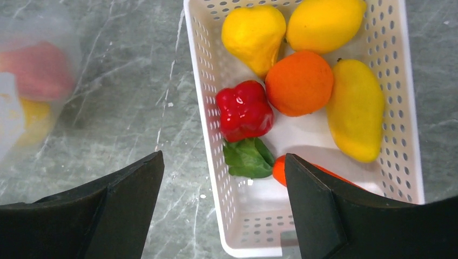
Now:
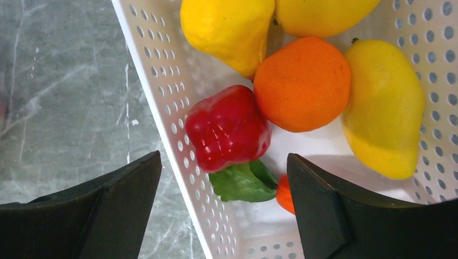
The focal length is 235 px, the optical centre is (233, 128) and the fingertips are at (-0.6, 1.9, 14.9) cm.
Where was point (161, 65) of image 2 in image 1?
[204, 58]
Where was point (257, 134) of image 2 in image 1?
[265, 115]
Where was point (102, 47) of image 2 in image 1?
[158, 47]
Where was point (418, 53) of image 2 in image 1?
[381, 71]
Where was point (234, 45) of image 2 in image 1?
[256, 49]
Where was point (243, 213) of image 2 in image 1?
[244, 189]
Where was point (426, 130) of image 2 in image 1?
[387, 125]
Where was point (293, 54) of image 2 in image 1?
[294, 58]
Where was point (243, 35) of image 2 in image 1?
[263, 43]
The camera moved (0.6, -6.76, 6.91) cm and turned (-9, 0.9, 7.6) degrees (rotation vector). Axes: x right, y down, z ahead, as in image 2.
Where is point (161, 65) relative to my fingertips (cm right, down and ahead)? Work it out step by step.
Match in image 1: (204, 58)
Lens distortion: small
With the camera's turn undone = (204, 58) rotated by (9, -0.9, -7.6) degrees = (186, 20)
Parallax in y = 20 - 65 = -45 px
Pixels from centre = 20 - 128 = -108 px
Depth = (focal length * move down - pixels from centre * move ahead) / parallax = (235 * (-6.76) - (-108) * 6.91) / (-45) = (-1588.6 - (-746.28)) / (-45) = -842.32 / (-45) = 18.7 cm
Right of the camera = (x - centre x) * depth / focal length = (161 - 233) * 18.7 / 235 = -5.7 cm
Down from the camera = (y - centre y) * depth / focal length = (65 - 128) * 18.7 / 235 = -5.0 cm
From the fingertips = (right, down, depth) - fingertips = (-5.7, -5.0, 18.7) - (-0.6, 1.9, 14.9) = (-5.1, -6.9, 3.8) cm
Between the fingers? no
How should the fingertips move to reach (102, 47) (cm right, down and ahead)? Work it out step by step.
Match in image 1: (158, 47)
Lens distortion: small
With the camera's turn undone = (158, 47) rotated by (9, -0.9, -7.6) degrees = (135, 15)
Parallax in x = 135 - 102 = 33 px
Pixels from centre = 135 - 233 = -98 px
Depth = (focal length * move right - pixels from centre * move ahead) / parallax = (235 * 0.6 - (-98) * 6.91) / 33 = (141 - (-677.18)) / 33 = 818.18 / 33 = 24.8 cm
Right of the camera = (x - centre x) * depth / focal length = (102 - 233) * 24.8 / 235 = -13.8 cm
Down from the camera = (y - centre y) * depth / focal length = (47 - 128) * 24.8 / 235 = -8.5 cm
From the fingertips = (right, down, depth) - fingertips = (-13.8, -8.5, 24.8) - (-0.6, 1.9, 14.9) = (-13.2, -10.4, 9.9) cm
Between the fingers? no
